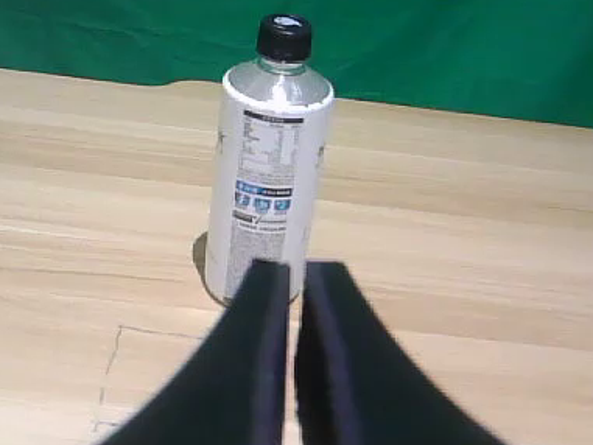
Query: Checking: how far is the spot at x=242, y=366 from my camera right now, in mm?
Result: approx. 88 millimetres
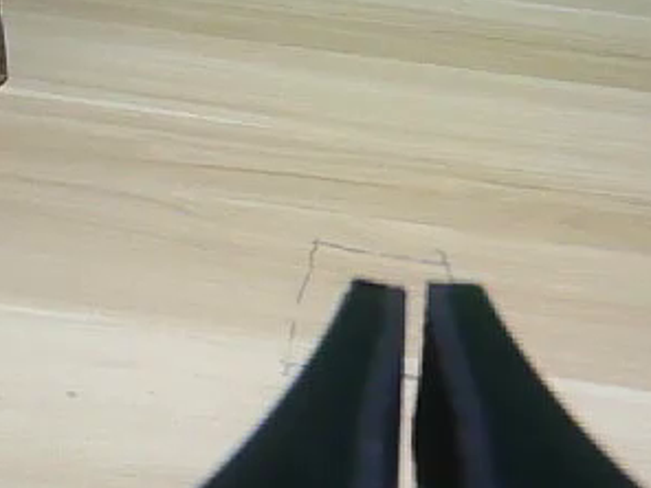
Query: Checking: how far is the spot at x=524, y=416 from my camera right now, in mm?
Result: approx. 90 millimetres
